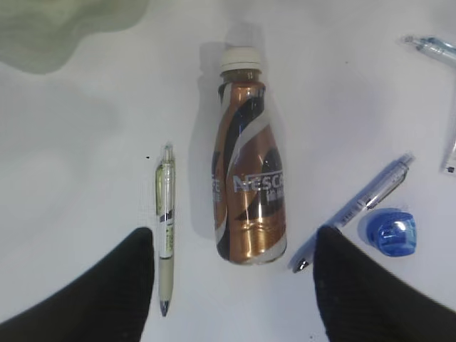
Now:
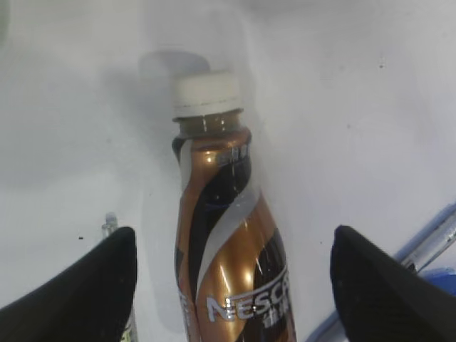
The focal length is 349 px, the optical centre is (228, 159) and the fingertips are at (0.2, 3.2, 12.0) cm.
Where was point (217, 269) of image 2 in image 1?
[241, 158]
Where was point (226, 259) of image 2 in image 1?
[247, 153]
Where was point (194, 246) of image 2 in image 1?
[228, 145]
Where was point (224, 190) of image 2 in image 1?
[248, 113]
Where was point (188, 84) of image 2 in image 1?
[232, 52]
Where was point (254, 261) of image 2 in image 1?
[263, 157]
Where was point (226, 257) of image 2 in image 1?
[246, 152]
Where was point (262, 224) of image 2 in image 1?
[269, 138]
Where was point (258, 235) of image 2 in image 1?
[266, 143]
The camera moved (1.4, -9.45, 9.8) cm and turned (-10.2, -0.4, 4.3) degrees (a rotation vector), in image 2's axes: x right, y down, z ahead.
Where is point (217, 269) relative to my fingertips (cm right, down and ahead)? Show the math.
Same point in image 1: (241, 158)
Lens distortion: small
Corrected for the turn = (241, 158) rotated by (10.2, 0.4, -4.3) degrees = (241, 94)
Disparity in y = 94 − 269 = -175 px
Pixels from centre = 94 − 159 = -65 px
Depth = (focal length × move down − pixels from centre × move ahead) / disparity = (349 × (-9.45) − (-65) × 9.8) / (-175) = (-3298.05 − (-637)) / (-175) = -2661.05 / (-175) = 15.2 cm
Right of the camera = (x − centre x) × depth / focal length = (217 − 228) × 15.2 / 349 = -0.5 cm
Down from the camera = (y − centre y) × depth / focal length = (269 − 159) × 15.2 / 349 = 4.8 cm
From the fingertips = (right, down, depth) − fingertips = (-0.5, 4.8, 15.2) − (0.2, 3.2, 12.0) = (-0.7, 1.6, 3.2) cm
If I closed now, would that point be between the fingertips? no
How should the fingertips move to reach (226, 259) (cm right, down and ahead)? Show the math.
Same point in image 1: (247, 153)
Lens distortion: small
Corrected for the turn = (247, 153) rotated by (10.2, 0.4, -4.3) degrees = (247, 88)
Disparity in y = 88 − 259 = -171 px
Pixels from centre = 88 − 159 = -71 px
Depth = (focal length × move down − pixels from centre × move ahead) / disparity = (349 × (-9.45) − (-71) × 9.8) / (-171) = (-3298.05 − (-695.8)) / (-171) = -2602.25 / (-171) = 15.2 cm
Right of the camera = (x − centre x) × depth / focal length = (226 − 228) × 15.2 / 349 = -0.1 cm
Down from the camera = (y − centre y) × depth / focal length = (259 − 159) × 15.2 / 349 = 4.4 cm
From the fingertips = (right, down, depth) − fingertips = (-0.1, 4.4, 15.2) − (0.2, 3.2, 12.0) = (-0.3, 1.2, 3.2) cm
If I closed now, would that point be between the fingertips? no
